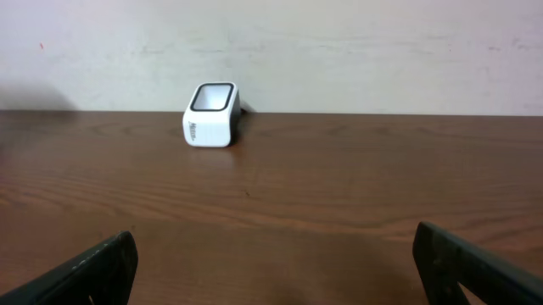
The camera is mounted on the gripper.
Sideways adjustment for the white box scanner at [214, 109] in mm? 99 mm left
Range to the white box scanner at [214, 109] in mm? 481 mm
